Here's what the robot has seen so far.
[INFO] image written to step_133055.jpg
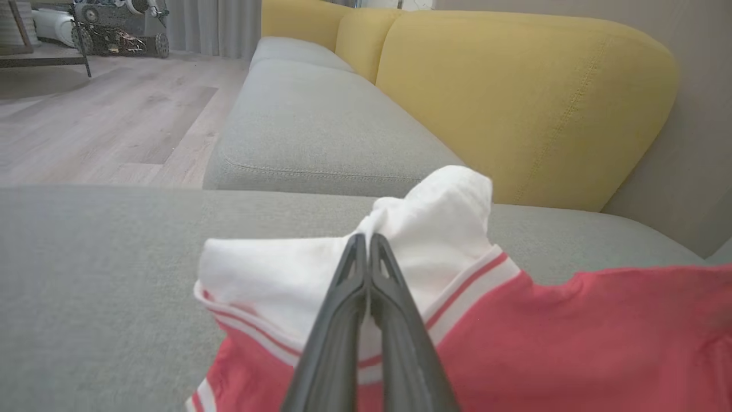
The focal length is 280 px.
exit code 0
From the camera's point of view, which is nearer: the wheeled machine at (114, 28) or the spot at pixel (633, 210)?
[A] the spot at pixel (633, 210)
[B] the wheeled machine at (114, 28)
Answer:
A
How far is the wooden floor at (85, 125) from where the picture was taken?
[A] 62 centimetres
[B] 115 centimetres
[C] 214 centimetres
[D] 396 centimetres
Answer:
B
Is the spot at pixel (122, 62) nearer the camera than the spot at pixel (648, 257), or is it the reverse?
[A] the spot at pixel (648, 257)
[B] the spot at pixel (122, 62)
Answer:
A
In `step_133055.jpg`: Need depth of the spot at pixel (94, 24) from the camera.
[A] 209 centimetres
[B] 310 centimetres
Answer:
A
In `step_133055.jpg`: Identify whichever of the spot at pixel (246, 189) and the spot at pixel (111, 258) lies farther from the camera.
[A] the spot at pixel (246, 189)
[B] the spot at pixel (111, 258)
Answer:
A
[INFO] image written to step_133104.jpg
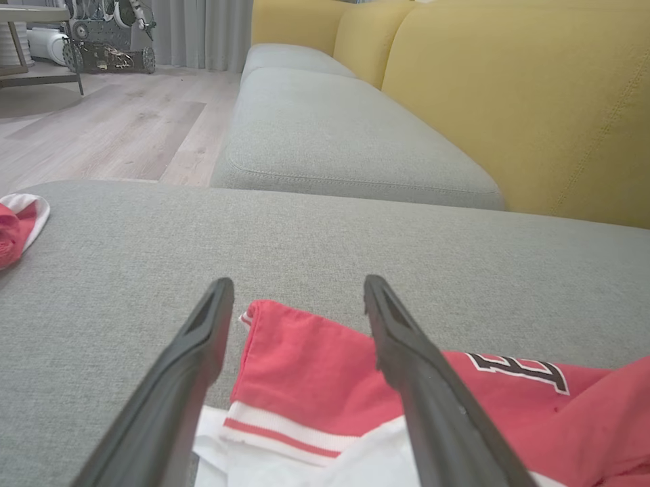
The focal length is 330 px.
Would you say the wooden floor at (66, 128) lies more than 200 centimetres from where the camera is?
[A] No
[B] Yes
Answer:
A
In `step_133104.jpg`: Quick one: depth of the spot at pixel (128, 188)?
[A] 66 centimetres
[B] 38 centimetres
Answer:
B
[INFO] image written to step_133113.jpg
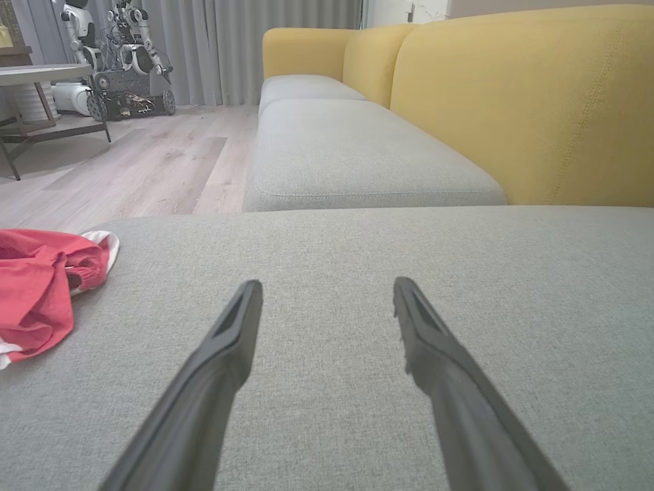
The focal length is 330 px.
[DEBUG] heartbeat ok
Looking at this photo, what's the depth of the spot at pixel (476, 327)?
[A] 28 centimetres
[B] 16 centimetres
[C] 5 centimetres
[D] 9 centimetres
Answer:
A
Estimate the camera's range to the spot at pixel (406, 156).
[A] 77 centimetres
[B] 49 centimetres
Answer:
A
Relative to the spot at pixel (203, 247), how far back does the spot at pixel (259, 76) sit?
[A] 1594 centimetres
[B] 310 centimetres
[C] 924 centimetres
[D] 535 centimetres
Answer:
B
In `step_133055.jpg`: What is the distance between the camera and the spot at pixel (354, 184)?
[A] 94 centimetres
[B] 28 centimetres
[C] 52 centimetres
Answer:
C
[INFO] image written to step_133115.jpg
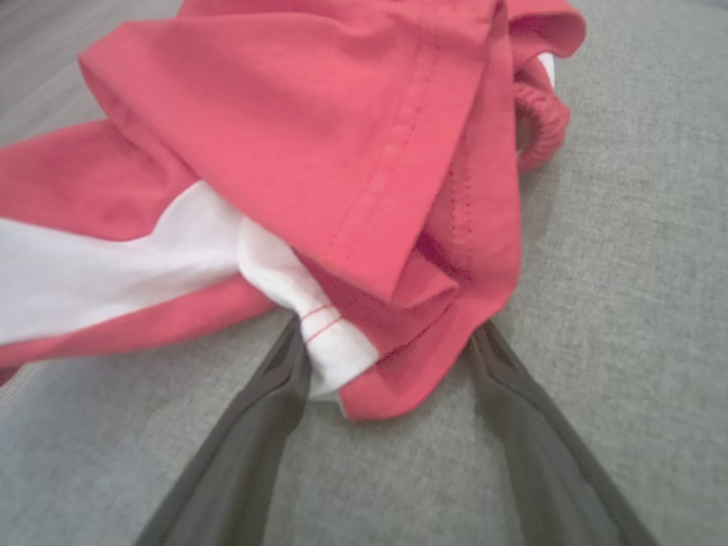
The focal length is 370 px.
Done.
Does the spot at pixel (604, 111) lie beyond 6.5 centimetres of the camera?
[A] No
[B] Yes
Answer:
B
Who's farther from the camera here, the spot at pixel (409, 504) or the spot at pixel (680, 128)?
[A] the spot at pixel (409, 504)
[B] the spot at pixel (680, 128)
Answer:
B
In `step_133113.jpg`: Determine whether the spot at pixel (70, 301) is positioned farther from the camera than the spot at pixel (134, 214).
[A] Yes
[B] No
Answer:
B
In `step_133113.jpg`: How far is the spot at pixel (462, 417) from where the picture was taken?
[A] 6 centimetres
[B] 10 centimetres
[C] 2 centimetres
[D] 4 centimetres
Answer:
A
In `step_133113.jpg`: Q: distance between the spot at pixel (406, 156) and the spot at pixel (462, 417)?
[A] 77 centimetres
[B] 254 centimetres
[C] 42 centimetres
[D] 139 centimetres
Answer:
A
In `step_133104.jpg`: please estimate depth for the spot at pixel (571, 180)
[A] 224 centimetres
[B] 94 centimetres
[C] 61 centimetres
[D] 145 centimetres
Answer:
C
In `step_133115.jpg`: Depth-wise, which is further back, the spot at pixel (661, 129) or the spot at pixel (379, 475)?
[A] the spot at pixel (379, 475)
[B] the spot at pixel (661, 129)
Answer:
B
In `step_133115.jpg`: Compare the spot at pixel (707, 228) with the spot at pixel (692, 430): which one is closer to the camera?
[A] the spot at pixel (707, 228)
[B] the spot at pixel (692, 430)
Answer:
B
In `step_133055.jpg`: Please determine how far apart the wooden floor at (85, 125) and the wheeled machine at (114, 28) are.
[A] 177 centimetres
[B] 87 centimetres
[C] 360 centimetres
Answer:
A
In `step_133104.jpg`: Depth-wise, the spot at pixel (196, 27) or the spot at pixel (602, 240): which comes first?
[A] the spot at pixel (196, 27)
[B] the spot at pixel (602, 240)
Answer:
B
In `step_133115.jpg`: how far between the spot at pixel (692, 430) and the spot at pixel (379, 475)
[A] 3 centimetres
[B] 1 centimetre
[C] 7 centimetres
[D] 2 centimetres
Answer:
C
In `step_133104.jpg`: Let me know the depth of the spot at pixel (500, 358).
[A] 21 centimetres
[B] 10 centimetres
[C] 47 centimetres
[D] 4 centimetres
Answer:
A
